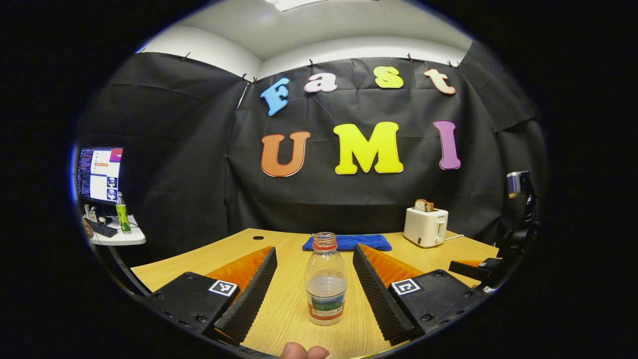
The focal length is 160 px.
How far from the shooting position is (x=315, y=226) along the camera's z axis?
0.767 meters

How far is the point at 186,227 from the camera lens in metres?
0.618

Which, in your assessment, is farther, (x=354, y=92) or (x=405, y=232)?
(x=354, y=92)

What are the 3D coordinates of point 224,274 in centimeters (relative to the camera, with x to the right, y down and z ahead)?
(-6.7, 7.5, 8.2)

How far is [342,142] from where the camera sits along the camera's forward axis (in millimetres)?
775

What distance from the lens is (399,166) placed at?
2.271ft

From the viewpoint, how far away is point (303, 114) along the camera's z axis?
869 millimetres

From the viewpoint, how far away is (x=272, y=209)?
0.823 meters

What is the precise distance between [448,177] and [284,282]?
90.4 cm

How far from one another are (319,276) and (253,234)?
65.7 cm

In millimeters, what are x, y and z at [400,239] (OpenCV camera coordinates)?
(351, 269, 574)

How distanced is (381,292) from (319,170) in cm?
73.5

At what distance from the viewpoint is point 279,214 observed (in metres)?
0.814

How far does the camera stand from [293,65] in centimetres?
100.9

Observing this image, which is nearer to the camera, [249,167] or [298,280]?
[298,280]

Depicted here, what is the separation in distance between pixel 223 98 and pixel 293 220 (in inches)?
41.55

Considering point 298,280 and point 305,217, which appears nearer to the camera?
point 298,280
